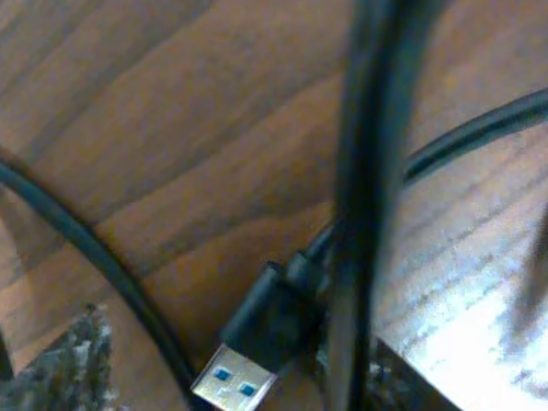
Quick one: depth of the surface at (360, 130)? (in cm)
9.6 cm from the camera.
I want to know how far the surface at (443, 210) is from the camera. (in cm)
9.7 cm, roughly.
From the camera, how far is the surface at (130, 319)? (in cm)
Estimated at 10.4 cm.
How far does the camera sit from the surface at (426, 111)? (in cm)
Roughly 9.5 cm from the viewpoint.
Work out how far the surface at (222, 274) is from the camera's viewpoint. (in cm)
Roughly 10.2 cm.
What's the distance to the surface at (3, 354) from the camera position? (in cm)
10.7 cm.
